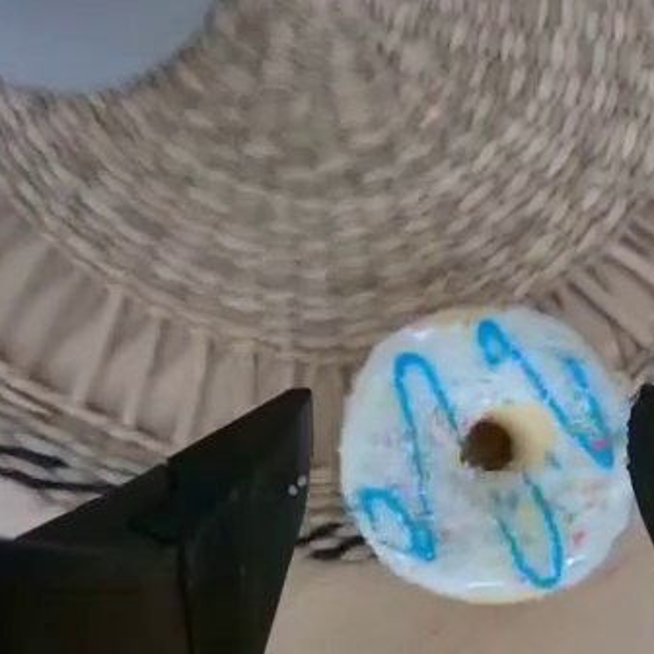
- With 0.03 m more along my pointing direction, would I still be short of the white donut @ [489, 452]? Return a boolean.
- true
- Gripper vs the white donut @ [489, 452] in the camera picture: move up or move down to point straight at it?
- Needs to go down.
- For alignment with the white donut @ [489, 452], is a rightward move of the end effector required? Return a boolean.
- true
